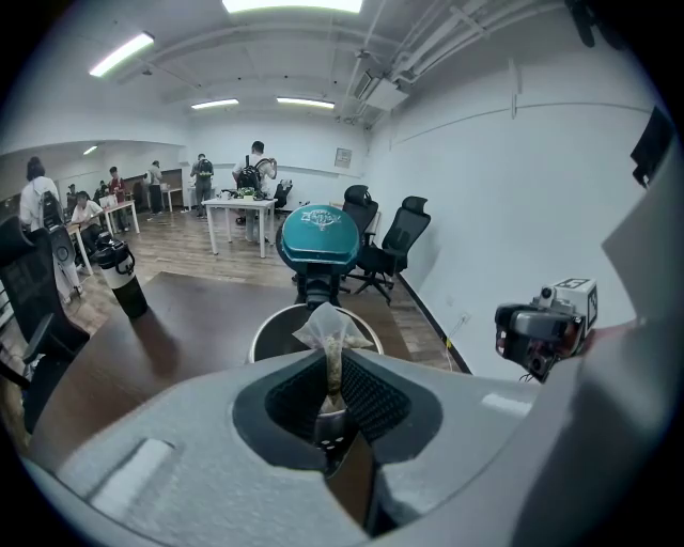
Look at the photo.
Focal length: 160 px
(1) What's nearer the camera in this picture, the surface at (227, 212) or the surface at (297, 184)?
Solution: It looks like the surface at (227, 212) is nearer.
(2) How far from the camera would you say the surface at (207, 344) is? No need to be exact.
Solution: It's about 0.3 m away.
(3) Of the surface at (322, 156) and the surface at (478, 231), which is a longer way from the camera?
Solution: The surface at (322, 156), I'd say.
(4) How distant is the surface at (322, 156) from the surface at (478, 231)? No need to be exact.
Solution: approx 4.6 m
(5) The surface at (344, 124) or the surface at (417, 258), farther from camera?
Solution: It would be the surface at (344, 124).
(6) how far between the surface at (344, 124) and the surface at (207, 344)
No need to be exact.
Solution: 5.7 m or so.
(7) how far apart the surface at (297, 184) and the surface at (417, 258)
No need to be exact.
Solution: Straight line: 4.1 m.
